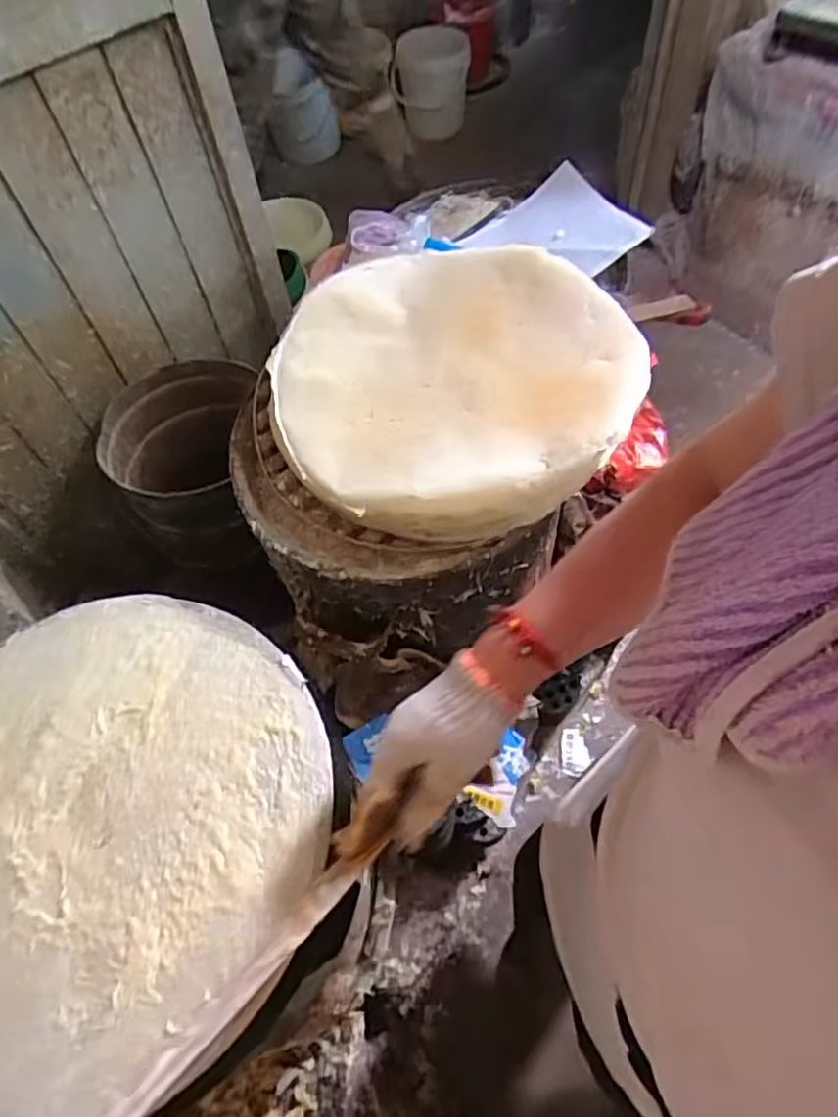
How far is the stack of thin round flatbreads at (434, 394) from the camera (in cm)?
68.5
